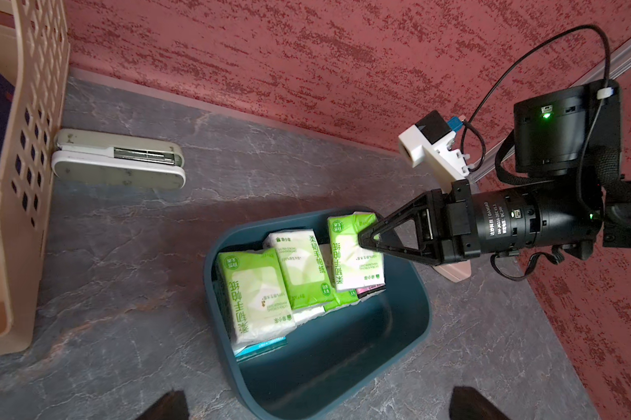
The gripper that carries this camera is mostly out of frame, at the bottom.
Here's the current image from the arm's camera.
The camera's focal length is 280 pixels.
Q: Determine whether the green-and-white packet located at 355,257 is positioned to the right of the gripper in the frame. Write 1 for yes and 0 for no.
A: 1
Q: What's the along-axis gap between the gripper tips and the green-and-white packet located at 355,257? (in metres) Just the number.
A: 0.204
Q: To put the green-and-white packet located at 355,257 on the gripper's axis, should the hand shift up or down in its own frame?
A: down
